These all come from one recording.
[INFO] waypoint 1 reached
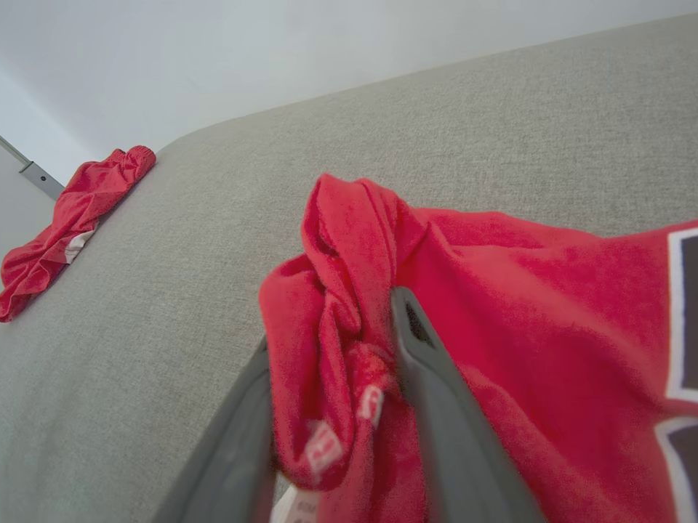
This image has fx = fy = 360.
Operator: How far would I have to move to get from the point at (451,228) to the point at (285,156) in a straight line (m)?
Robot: 0.200 meters.
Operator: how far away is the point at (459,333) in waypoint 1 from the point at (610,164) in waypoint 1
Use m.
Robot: 0.115 meters.
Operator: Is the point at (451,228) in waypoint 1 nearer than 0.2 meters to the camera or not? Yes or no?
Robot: Yes.
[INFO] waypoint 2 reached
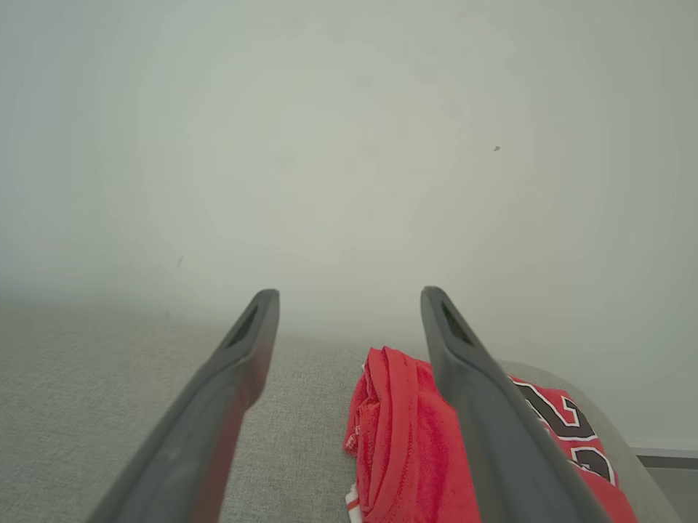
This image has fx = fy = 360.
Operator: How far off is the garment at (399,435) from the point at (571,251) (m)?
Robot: 0.354 meters.
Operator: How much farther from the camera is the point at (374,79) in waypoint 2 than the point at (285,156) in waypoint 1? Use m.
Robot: 0.070 meters.
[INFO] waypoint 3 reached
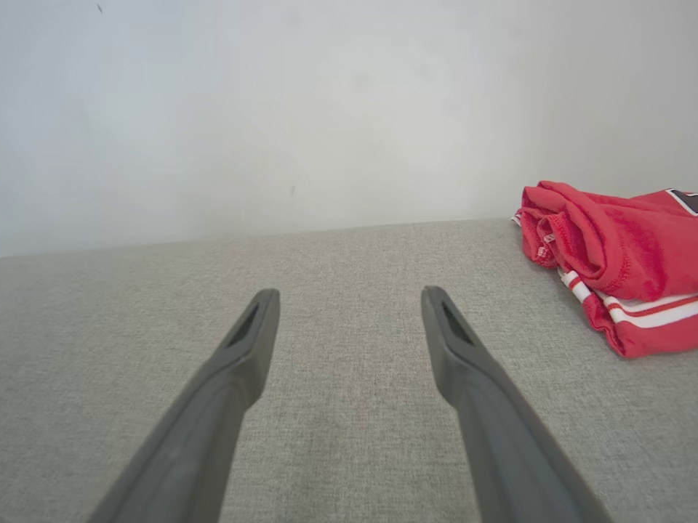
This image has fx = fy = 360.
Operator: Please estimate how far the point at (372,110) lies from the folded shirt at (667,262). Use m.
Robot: 0.358 meters.
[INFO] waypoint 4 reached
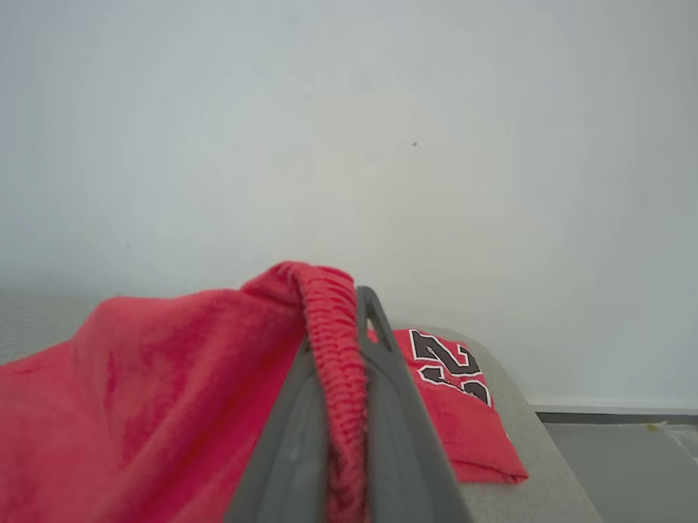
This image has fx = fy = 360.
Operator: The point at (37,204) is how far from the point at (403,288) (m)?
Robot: 0.522 meters.
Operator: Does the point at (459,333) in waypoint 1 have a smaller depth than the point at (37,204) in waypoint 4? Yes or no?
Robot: Yes.
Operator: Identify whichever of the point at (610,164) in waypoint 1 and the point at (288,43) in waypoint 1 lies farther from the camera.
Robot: The point at (288,43) in waypoint 1.
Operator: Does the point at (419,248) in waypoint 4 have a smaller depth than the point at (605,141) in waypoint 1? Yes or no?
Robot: No.
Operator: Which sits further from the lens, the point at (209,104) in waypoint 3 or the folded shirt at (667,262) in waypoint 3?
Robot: The point at (209,104) in waypoint 3.
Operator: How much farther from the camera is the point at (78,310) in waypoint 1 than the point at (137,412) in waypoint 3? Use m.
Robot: 0.133 meters.
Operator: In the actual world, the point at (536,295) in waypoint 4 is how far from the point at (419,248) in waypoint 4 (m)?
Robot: 0.225 meters.
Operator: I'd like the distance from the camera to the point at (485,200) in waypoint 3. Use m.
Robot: 0.496 meters.
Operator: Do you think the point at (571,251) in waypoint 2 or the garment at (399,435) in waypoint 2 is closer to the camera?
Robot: The garment at (399,435) in waypoint 2.
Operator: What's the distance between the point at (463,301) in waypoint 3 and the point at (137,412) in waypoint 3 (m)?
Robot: 0.200 meters.
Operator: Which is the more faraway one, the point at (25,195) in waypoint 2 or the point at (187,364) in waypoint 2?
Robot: The point at (25,195) in waypoint 2.
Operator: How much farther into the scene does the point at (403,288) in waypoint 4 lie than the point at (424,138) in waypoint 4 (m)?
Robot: 0.088 meters.
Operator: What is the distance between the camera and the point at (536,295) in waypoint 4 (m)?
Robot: 0.577 meters.
